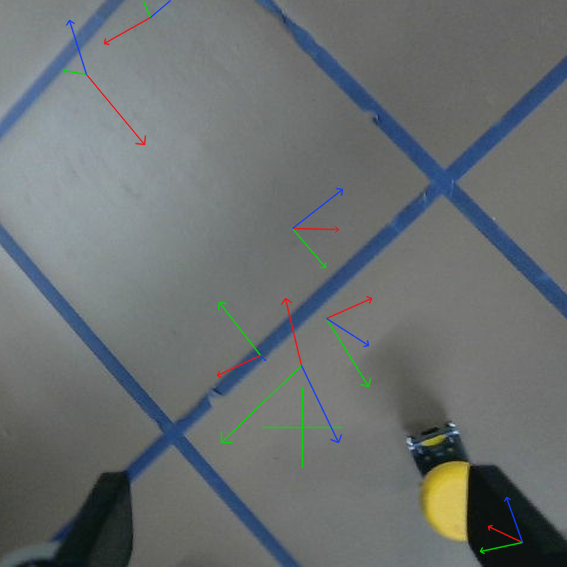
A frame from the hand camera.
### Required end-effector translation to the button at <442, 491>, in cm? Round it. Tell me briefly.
9 cm right, 7 cm down and 13 cm forward, gripper frame.

